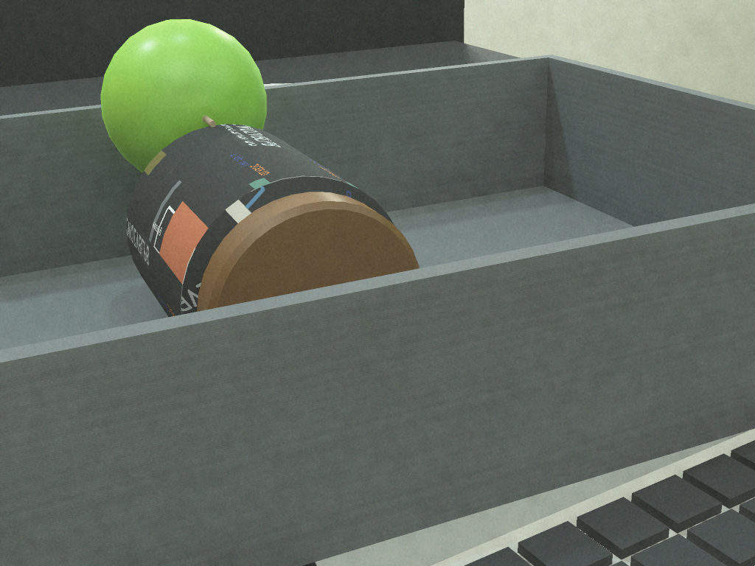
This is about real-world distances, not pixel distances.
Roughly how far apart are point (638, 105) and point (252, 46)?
0.595m

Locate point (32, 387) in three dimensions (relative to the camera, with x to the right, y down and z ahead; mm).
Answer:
(-75, 23, 219)

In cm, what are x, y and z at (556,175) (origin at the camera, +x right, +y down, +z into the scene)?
(9.9, -6.0, 55.7)

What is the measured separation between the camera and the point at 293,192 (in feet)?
1.031

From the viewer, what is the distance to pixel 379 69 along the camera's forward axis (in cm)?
94.5

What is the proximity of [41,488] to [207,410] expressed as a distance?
0.041m

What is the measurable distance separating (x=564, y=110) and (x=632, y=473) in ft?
0.920

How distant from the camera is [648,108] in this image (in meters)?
0.476

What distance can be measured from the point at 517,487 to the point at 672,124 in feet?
0.778

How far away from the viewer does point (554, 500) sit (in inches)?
11.48

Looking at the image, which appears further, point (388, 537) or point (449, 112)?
point (449, 112)

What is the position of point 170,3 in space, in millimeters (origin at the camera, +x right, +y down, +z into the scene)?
(-196, -265, 954)

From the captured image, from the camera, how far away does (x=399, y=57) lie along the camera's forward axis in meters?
1.007

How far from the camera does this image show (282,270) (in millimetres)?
303

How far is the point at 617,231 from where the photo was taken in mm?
281

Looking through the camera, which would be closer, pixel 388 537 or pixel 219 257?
pixel 388 537

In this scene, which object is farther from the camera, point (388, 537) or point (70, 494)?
point (388, 537)

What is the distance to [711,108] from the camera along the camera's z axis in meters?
0.438

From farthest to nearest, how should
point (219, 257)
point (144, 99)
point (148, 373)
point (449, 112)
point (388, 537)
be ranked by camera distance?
point (449, 112) → point (144, 99) → point (219, 257) → point (388, 537) → point (148, 373)

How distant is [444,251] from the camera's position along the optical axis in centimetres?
47.6

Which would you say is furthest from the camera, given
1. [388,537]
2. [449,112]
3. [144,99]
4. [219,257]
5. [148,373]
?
[449,112]

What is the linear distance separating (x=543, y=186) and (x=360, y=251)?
0.914ft
